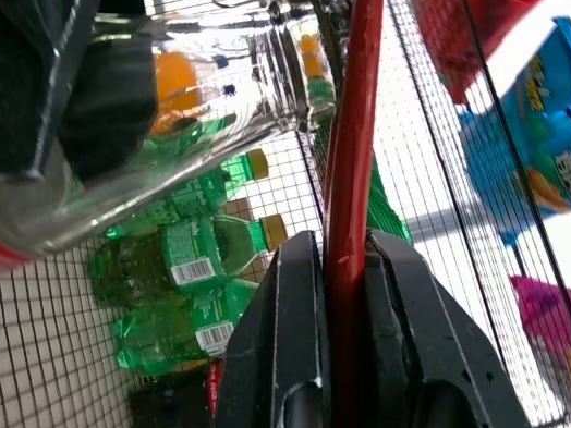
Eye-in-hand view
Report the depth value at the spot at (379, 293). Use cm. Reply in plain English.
From the lens, the spot at (379, 293) is about 7 cm away.
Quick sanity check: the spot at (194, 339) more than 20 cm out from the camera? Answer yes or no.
Yes
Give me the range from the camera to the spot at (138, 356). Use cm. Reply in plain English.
The spot at (138, 356) appears at a camera distance of 38 cm.
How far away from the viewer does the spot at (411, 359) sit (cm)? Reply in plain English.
The estimated depth of the spot at (411, 359) from the camera is 6 cm.
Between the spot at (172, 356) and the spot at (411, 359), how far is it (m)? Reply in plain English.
The straight-line distance between the spot at (411, 359) and the spot at (172, 356) is 0.35 m.
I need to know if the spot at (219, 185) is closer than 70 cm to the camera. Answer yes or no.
Yes
